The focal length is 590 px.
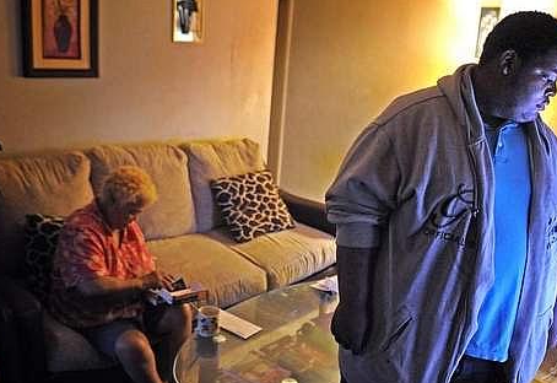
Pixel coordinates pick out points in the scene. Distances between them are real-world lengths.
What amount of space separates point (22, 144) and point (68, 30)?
54 centimetres

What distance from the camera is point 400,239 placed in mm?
1130

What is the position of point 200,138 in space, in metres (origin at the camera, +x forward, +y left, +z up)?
(3.34, 0.43, 0.30)

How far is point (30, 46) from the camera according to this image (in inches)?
100

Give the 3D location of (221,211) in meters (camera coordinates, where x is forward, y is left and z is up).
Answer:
(3.05, 0.29, -0.10)

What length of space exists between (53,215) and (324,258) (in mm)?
1293

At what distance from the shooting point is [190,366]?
1.87 metres

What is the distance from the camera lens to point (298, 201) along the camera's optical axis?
3386 millimetres

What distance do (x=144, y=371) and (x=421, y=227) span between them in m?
1.28

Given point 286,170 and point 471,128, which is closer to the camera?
point 471,128

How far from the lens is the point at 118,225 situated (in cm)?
205

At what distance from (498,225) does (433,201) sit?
0.17 metres

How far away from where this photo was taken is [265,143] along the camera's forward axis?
12.2 ft

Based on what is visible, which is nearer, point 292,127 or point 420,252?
point 420,252

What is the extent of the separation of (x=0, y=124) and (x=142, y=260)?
0.94 metres

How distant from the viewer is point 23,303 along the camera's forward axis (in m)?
1.92

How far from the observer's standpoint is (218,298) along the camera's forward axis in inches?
96.7

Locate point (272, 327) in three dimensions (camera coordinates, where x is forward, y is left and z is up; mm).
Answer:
(2121, 20, -490)

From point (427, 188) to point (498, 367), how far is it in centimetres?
47

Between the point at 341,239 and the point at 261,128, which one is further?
the point at 261,128

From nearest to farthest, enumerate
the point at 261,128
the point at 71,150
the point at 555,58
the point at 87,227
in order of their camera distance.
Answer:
1. the point at 555,58
2. the point at 87,227
3. the point at 71,150
4. the point at 261,128

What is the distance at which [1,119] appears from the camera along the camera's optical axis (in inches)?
101

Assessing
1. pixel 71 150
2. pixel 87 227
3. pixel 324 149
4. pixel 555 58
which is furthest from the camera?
pixel 324 149
